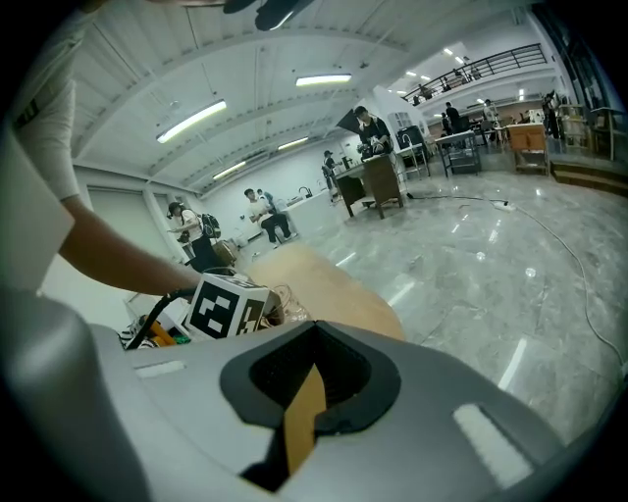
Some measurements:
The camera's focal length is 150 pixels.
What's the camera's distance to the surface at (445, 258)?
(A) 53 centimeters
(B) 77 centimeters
(B) 77 centimeters
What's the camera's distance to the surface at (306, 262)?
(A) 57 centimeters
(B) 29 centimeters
(A) 57 centimeters
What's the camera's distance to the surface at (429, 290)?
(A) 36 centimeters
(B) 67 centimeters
(B) 67 centimeters
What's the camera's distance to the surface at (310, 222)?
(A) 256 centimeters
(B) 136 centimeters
(A) 256 centimeters
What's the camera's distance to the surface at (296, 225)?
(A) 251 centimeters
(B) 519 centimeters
(A) 251 centimeters
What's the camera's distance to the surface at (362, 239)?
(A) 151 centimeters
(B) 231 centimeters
(A) 151 centimeters
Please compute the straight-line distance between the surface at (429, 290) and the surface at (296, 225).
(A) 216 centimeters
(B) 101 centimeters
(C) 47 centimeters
(A) 216 centimeters
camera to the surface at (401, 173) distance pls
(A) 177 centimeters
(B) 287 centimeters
(B) 287 centimeters
